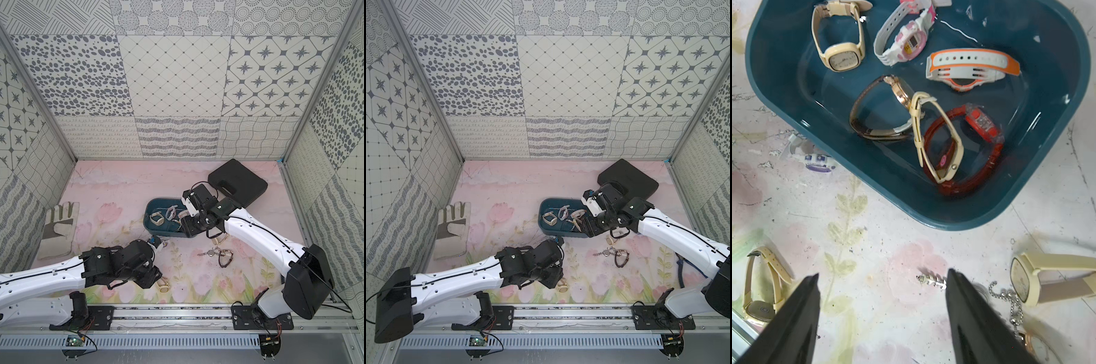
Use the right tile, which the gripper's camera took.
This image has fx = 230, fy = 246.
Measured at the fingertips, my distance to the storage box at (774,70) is 21.0 cm.
